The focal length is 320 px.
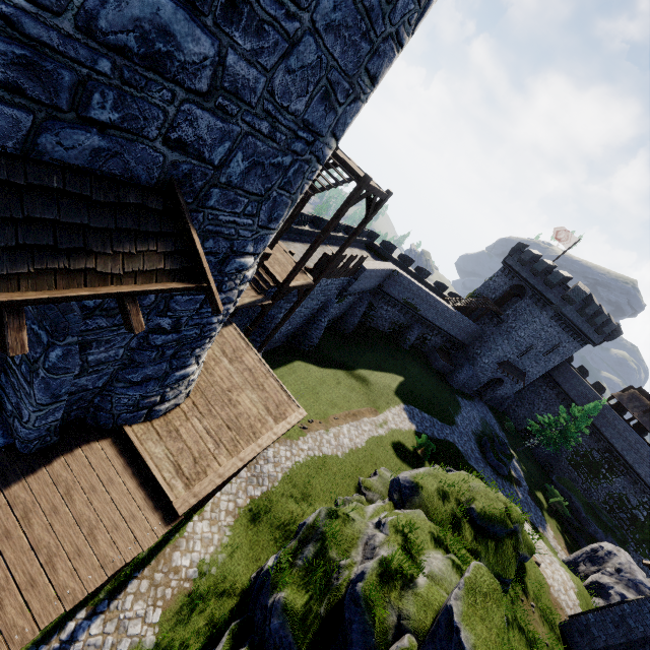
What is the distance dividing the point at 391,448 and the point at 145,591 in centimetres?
1637

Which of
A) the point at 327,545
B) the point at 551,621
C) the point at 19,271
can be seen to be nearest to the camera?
the point at 19,271

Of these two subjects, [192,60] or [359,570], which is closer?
[192,60]

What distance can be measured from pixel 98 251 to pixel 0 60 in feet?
5.27

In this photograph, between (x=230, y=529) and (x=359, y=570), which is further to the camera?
(x=230, y=529)

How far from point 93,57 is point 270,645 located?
12.4 meters

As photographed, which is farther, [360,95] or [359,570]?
[359,570]

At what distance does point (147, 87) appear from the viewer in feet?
9.89

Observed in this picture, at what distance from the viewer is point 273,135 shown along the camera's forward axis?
4.49 m

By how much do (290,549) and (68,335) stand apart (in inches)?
397

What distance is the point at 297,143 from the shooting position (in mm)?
4922

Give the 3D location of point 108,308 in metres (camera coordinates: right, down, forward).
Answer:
(-3.26, -0.25, 4.88)

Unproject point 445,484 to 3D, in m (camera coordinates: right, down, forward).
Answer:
(5.68, 7.56, 15.35)

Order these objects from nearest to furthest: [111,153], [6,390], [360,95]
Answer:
[111,153]
[360,95]
[6,390]

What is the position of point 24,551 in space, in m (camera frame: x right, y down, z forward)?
(-4.72, 3.57, 5.11)

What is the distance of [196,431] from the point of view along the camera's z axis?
26.8 ft

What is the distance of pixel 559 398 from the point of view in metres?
43.8

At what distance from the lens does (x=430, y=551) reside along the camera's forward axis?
37.4 ft

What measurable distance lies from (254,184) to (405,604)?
11.2 m

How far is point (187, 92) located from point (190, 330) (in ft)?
14.4

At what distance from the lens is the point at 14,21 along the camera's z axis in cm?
219

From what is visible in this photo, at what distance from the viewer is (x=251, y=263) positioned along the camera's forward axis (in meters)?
6.49

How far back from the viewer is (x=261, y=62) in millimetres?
3568
